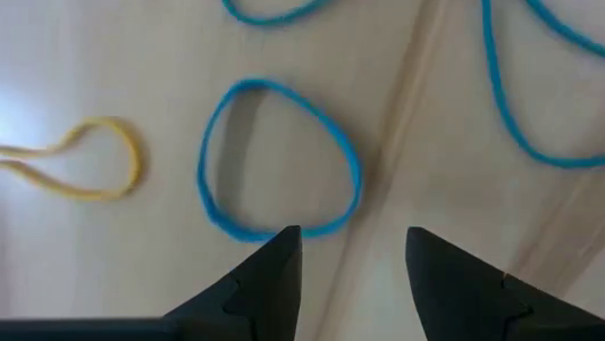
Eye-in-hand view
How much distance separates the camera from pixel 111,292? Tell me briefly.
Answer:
About 16.4 cm.
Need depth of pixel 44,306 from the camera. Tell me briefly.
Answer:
The camera is 17.6 cm from pixel 44,306.
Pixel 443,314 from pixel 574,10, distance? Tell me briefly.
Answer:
8.9 cm
